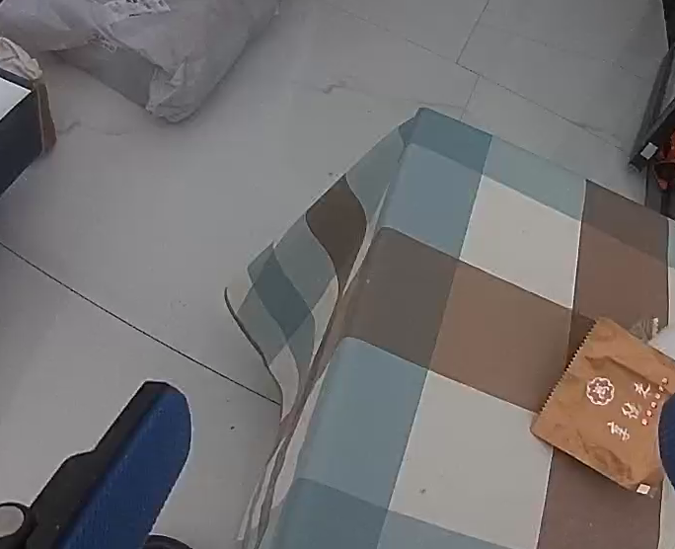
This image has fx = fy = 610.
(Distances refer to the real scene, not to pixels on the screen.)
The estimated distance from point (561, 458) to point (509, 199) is 14.2 cm.
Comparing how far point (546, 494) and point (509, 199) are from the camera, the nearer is point (546, 494).
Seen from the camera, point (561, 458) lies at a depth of 24.0 cm.
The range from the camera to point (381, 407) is 23.5 cm.
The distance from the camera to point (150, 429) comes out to 9.7 cm.
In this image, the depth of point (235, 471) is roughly 62.8 cm.
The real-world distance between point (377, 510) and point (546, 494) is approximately 7.4 cm.
